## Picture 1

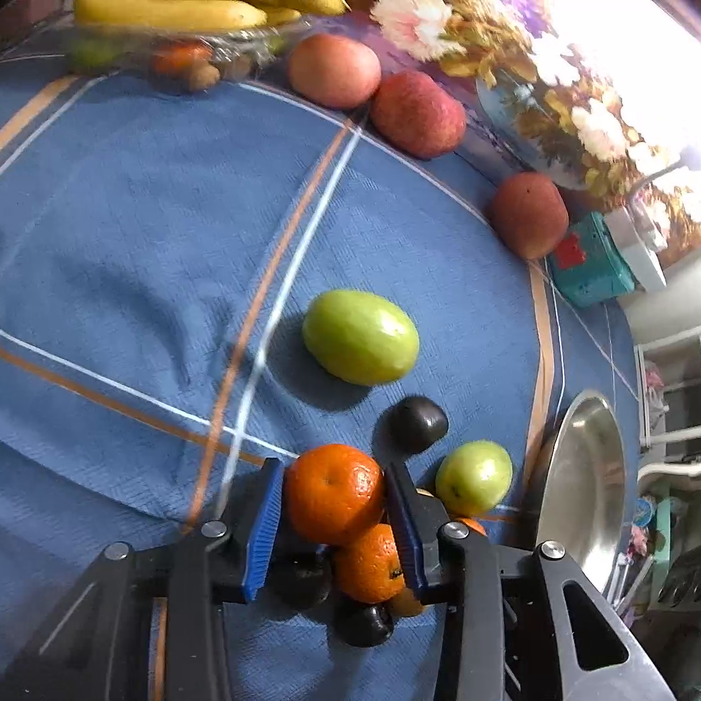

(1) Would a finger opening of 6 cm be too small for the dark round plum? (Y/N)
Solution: N
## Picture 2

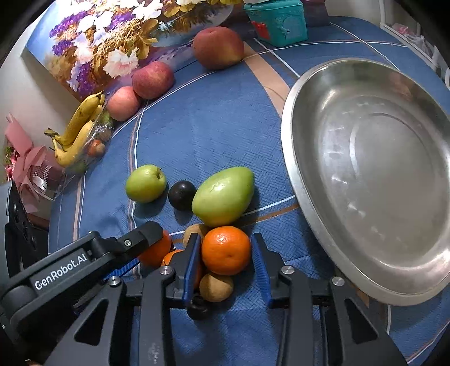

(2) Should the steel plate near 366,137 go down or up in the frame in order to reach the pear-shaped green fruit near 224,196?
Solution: down
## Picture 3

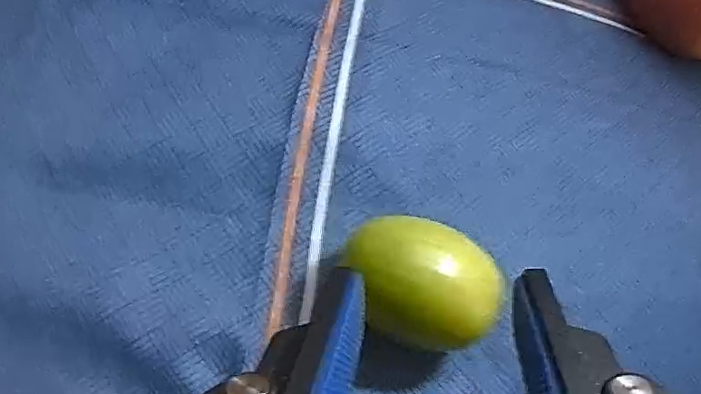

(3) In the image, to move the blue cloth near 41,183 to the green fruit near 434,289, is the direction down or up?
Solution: down
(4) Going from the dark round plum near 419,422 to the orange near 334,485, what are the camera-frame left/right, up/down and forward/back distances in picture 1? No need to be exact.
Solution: 4 cm left; 2 cm down; 4 cm back
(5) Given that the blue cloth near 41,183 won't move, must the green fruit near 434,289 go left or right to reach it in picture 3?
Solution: left
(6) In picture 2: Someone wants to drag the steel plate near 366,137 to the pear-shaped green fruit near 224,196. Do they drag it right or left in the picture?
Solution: left
